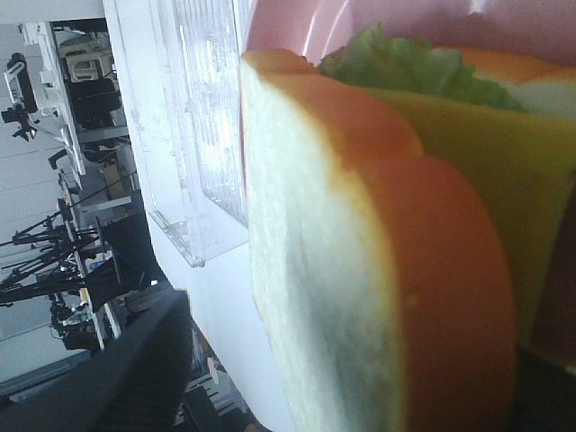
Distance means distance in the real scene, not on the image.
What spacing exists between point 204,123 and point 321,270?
28.5 cm

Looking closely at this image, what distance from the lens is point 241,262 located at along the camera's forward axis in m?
0.370

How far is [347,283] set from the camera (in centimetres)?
7.5

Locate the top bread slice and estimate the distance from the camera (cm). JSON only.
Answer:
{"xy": [360, 271], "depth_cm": 6.8}

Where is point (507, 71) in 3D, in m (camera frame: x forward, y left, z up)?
(0.106, -0.051, 0.030)

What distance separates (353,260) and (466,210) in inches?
0.72

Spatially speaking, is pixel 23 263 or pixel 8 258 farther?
pixel 8 258

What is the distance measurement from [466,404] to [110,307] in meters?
2.690

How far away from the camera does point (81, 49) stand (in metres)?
3.228

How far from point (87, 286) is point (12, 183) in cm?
177.4

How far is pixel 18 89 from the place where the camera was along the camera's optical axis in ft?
6.751

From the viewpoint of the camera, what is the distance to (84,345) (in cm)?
347.2

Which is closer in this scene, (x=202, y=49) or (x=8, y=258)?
(x=202, y=49)

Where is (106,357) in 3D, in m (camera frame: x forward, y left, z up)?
(0.085, 0.034, -0.030)

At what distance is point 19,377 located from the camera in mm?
3849

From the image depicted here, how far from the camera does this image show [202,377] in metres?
1.299

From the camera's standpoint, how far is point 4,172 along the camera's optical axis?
139.65 inches

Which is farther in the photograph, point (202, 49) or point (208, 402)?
point (208, 402)
